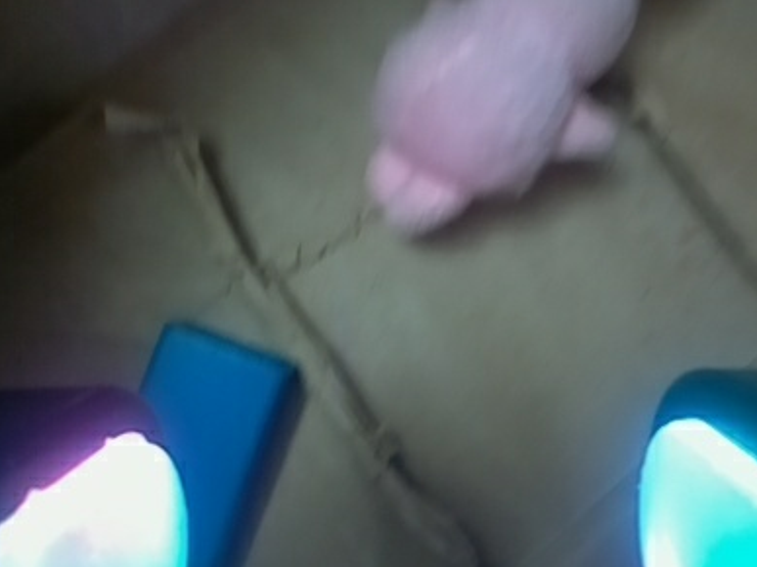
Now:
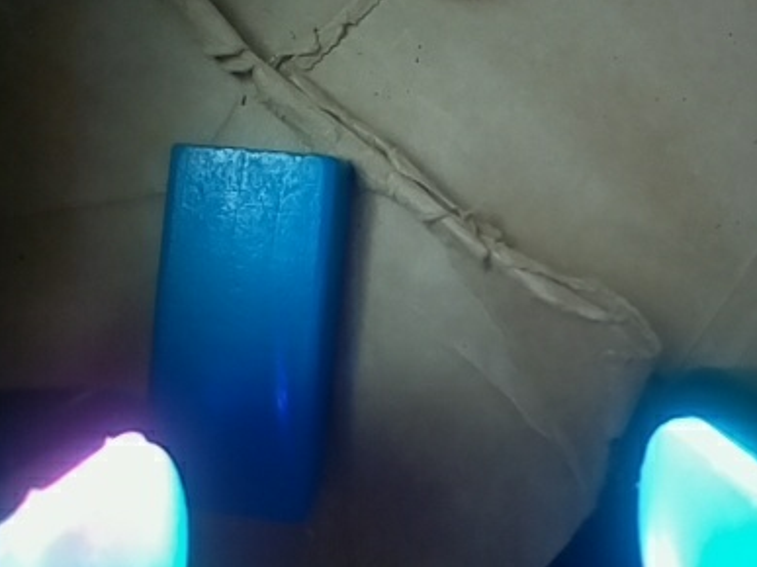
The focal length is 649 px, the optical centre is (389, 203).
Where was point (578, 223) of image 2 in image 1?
[461, 452]
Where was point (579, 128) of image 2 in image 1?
[481, 377]
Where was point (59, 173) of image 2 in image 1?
[70, 305]
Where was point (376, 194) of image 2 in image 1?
[311, 395]
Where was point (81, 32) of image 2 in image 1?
[117, 198]
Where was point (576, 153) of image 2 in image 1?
[473, 396]
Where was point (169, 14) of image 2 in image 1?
[190, 205]
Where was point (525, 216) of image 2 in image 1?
[422, 435]
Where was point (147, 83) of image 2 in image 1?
[159, 253]
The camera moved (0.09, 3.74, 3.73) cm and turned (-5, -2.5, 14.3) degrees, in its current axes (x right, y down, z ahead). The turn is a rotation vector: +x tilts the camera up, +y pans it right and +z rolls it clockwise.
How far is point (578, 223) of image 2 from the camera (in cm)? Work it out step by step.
Same point in image 1: (461, 452)
Lens distortion: small
Corrected for the turn = (461, 452) rotated by (5, 2.5, -14.3) degrees = (539, 363)
Parallax in y = 363 − 223 = 140 px
Pixels from centre = 363 − 203 = 160 px
Depth = (focal length × move down − pixels from centre × move ahead) ÷ parallax = (649 × 3.74 − 160 × 3.73) ÷ 140 = (2427.26 − 596.8) ÷ 140 = 1830.46 ÷ 140 = 13.1 cm
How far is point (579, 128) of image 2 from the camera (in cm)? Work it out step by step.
Same point in image 1: (481, 377)
Lens distortion: small
Corrected for the turn = (481, 377) rotated by (5, 2.5, -14.3) degrees = (541, 288)
Parallax in y = 288 − 128 = 160 px
Pixels from centre = 288 − 203 = 85 px
Depth = (focal length × move down − pixels from centre × move ahead) ÷ parallax = (649 × 3.74 − 85 × 3.73) ÷ 160 = (2427.26 − 317.05) ÷ 160 = 2110.21 ÷ 160 = 13.2 cm
